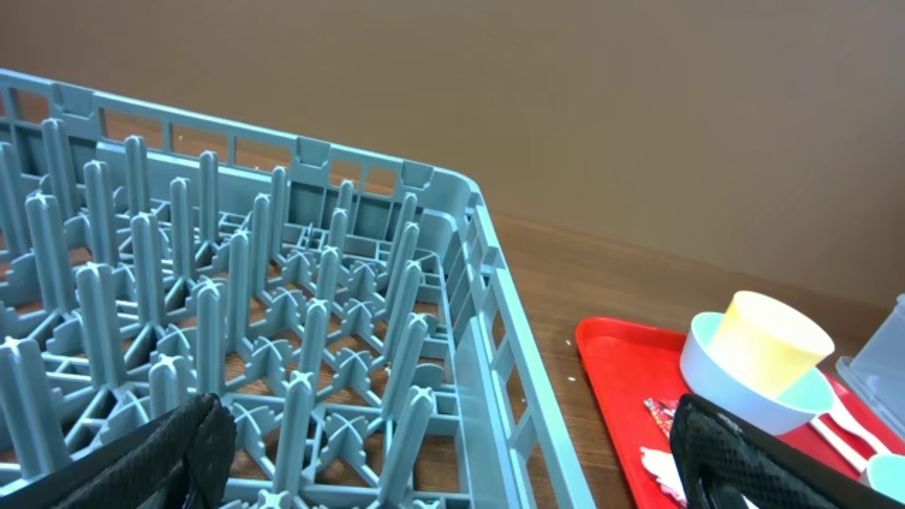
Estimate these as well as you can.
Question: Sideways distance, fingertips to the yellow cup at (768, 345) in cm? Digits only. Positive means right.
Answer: 25

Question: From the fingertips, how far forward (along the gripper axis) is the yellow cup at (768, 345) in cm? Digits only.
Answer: 22

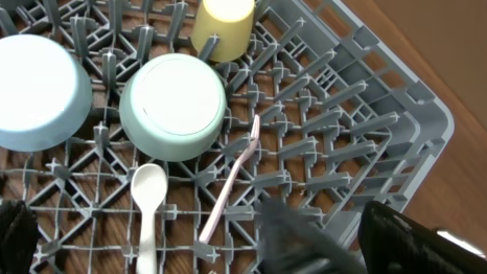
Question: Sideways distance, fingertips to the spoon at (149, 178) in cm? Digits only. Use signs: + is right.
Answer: -5

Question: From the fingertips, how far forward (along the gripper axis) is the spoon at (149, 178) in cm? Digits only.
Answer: 22

